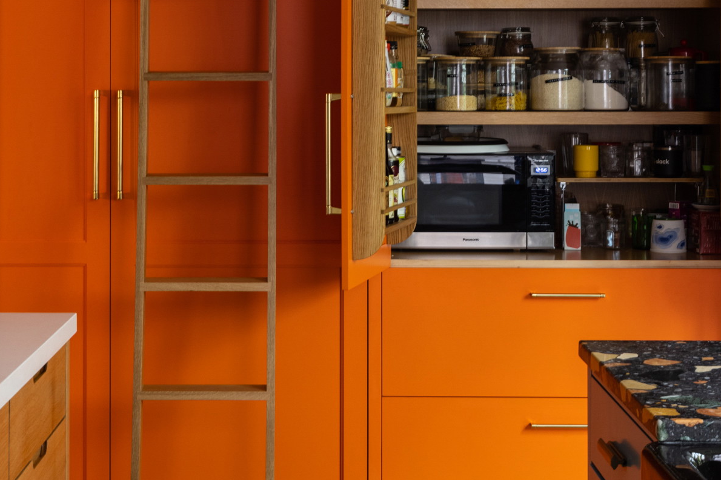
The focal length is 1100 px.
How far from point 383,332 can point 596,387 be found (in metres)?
1.38

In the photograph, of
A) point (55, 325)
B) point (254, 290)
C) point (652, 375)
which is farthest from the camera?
point (254, 290)

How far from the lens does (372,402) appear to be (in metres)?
3.22

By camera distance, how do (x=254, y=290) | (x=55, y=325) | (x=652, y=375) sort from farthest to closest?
(x=254, y=290)
(x=55, y=325)
(x=652, y=375)

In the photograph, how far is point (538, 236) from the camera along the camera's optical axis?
3309 millimetres

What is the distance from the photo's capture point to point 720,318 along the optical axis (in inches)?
129

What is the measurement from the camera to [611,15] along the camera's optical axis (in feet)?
11.7

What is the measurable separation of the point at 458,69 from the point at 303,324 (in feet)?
2.92

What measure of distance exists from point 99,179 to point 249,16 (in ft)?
2.10

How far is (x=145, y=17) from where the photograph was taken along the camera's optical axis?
9.72 feet

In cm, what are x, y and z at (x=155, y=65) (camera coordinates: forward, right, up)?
(312, -59, 50)

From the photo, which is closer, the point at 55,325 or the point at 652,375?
the point at 652,375

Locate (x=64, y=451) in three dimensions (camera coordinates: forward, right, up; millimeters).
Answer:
(2238, -606, -434)

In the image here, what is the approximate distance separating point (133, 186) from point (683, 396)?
1.93 meters

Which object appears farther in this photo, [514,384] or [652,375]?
[514,384]

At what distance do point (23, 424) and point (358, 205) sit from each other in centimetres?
116

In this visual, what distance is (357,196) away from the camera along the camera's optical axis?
280 cm

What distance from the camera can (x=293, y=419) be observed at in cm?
323

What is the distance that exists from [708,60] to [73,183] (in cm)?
190

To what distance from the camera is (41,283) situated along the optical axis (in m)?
3.16

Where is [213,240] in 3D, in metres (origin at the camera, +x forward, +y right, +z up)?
(3.16, -0.43, 0.00)

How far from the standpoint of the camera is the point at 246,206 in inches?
124
